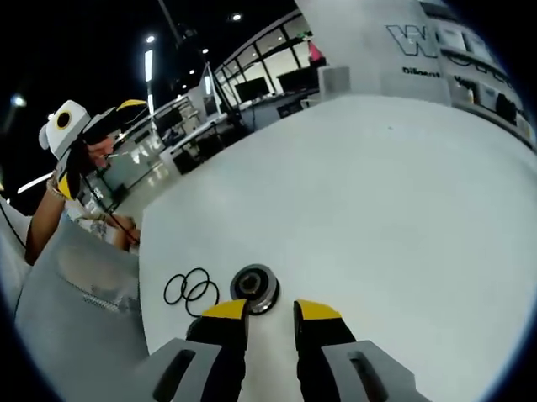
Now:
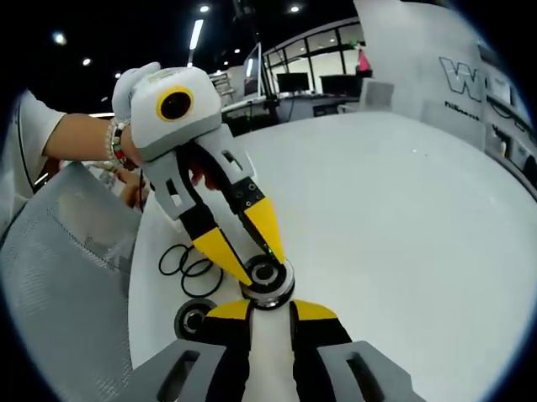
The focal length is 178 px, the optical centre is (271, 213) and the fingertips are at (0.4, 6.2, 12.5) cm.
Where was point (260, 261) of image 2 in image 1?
[245, 273]
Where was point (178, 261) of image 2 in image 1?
[179, 290]
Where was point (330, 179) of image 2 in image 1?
[301, 179]
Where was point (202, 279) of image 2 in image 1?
[202, 300]
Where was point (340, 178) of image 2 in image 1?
[310, 176]
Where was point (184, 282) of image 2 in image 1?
[188, 306]
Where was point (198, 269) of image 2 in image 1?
[197, 292]
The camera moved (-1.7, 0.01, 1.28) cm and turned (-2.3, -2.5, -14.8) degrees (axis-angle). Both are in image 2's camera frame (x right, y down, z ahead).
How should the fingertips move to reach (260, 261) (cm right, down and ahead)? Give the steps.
Same point in image 1: (245, 273)
Lens distortion: too large to triangulate
Depth by eye ≈ 13.4 cm
Right of the camera ≈ -0.9 cm
Down from the camera ≈ 3.8 cm
Offset = (right, down, depth) − fingertips = (-0.9, 3.8, 13.4) − (0.4, 6.2, 12.5) = (-1.3, -2.4, 0.9) cm
Would closing now pinch that exact spot? no
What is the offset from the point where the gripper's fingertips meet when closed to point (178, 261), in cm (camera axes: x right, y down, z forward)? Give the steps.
Same point in image 1: (179, 290)
Lens distortion: too large to triangulate
Depth by eye ≈ 17.2 cm
Right of the camera ≈ -10.4 cm
Down from the camera ≈ 5.4 cm
Offset = (right, down, depth) − fingertips = (-10.4, 5.4, 17.2) − (0.4, 6.2, 12.5) = (-10.8, -0.8, 4.7) cm
Would closing now pinch that exact spot? no
